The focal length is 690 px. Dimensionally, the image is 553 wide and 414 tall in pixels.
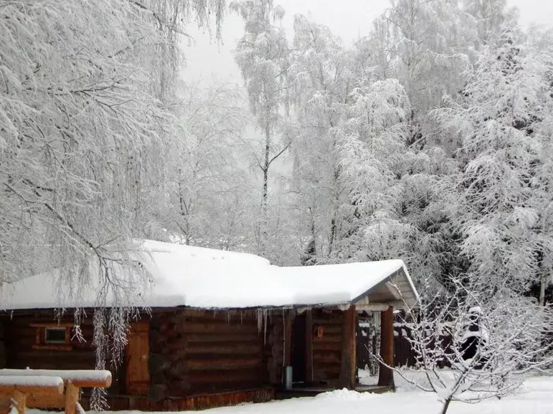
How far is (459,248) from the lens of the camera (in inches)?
952

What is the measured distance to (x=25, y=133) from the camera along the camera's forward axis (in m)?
7.06

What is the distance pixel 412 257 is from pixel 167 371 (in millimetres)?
12542

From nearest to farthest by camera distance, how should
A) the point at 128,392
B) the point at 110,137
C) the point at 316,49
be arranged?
the point at 110,137
the point at 128,392
the point at 316,49

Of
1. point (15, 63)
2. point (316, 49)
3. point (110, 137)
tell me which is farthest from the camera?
point (316, 49)

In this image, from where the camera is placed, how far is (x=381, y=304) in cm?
1731

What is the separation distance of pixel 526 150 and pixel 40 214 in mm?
18013

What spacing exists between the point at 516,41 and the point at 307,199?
10.7m

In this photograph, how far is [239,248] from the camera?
26.5m

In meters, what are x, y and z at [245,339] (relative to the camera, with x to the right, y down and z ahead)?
(-0.70, 3.01, 15.72)

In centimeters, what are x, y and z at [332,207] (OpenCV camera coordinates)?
(209, 1, 2573)

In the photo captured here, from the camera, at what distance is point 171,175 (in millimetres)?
9097

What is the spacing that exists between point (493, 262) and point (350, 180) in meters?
5.72

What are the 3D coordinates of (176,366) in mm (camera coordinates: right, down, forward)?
(-1945, 3120, 13583)

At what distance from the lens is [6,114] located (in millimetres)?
5875

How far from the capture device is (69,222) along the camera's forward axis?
788 centimetres

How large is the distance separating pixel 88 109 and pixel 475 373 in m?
7.20

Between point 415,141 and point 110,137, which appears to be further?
point 415,141

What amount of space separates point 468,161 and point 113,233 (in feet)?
60.8

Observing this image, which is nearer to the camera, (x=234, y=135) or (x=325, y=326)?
(x=325, y=326)

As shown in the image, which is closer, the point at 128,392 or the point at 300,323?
the point at 128,392

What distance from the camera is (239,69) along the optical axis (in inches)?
1101

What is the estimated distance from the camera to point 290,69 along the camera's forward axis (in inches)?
1064
